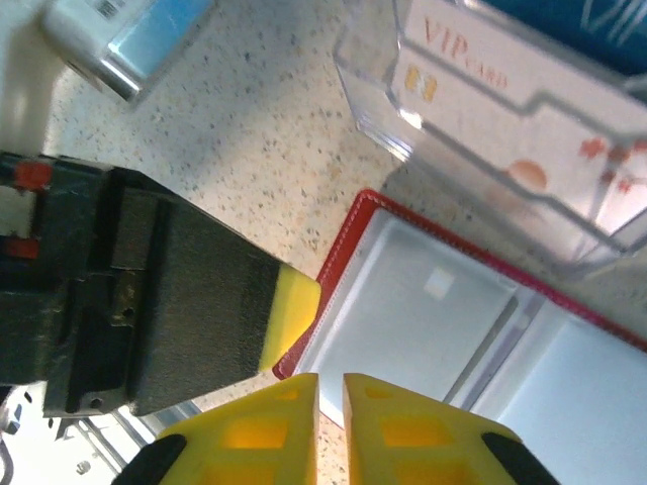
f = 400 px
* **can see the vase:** N.
* **measured distance point 533,136 to the credit cards at 475,87 (inches):** 0.9
